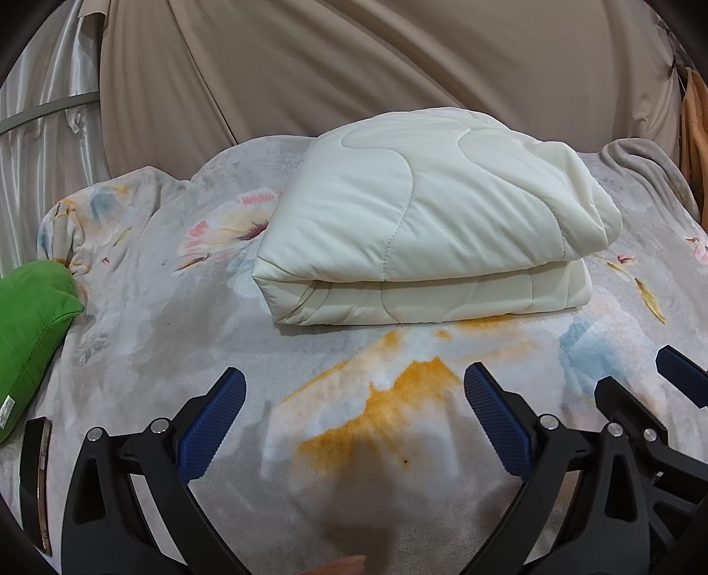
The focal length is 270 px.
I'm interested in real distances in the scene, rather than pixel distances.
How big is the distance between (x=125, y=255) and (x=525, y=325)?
0.575 meters

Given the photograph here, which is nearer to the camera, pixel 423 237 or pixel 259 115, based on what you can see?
pixel 423 237

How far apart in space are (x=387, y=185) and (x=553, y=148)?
0.127m

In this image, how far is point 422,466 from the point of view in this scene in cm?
10.8

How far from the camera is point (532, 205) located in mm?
121

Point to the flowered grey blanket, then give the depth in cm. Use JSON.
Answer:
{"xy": [177, 354], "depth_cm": 18.1}

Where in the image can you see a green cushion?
[31, 336]

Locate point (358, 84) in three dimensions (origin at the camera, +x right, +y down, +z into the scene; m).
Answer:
(0.010, -0.399, 0.427)

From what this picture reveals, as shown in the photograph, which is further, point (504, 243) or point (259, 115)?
point (259, 115)

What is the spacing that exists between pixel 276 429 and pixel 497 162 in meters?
0.202

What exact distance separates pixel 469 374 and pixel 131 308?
1.115 ft

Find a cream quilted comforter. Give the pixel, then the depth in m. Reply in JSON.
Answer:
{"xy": [425, 221], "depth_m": 0.137}

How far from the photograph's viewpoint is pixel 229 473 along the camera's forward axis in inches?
4.36

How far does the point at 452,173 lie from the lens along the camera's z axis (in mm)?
137

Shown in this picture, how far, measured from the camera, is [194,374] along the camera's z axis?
16.5 centimetres

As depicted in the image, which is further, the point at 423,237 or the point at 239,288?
the point at 239,288

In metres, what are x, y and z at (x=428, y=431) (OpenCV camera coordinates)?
(0.038, 0.074, 0.123)

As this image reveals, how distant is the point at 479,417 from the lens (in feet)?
0.303

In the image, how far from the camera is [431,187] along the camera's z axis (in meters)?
0.138

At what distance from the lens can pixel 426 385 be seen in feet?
0.476
